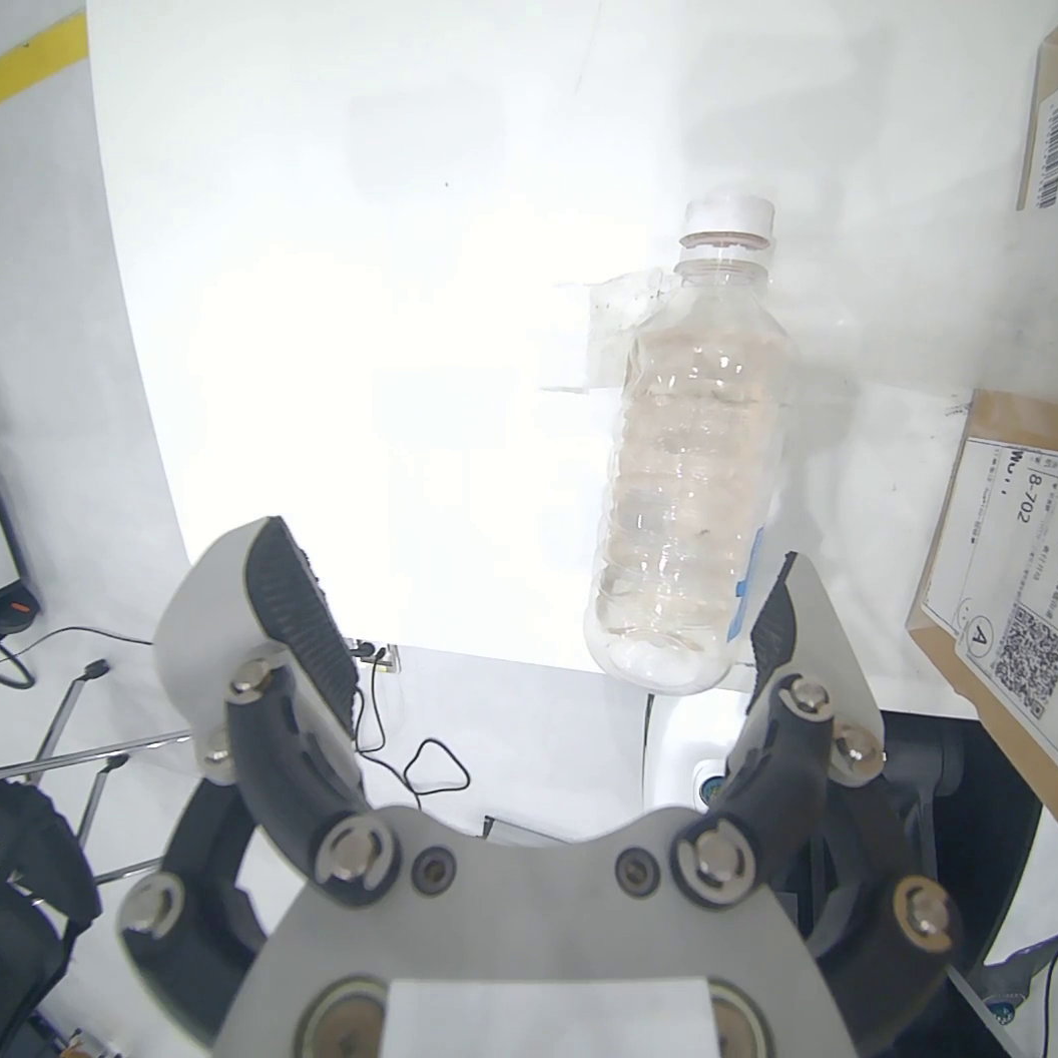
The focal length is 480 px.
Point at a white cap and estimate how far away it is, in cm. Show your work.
Pixel: (729, 216)
Opposite edges: (684, 225), (773, 229)
Span in pixels = √((773 - 684)² + (229 - 225)²) = 89 px
True span ≈ 2.8 cm
Distance from the camera = focal length × true span / span in pixels = 480 × 2.8 / 89 = 15.1 cm
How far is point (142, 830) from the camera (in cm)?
164.6
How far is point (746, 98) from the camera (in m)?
0.169
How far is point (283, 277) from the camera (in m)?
0.237
